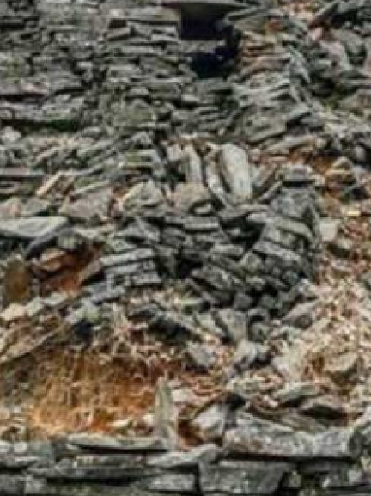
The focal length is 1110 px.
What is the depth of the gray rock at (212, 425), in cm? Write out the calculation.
Opposite edges: (191, 422), (226, 422)
True size ≈ 19.8 cm
Size in the image = 226 - 191 = 35 px
Depth = focal length × true size / size in the image = 1110 × 19.8 / 35 = 627.9 cm
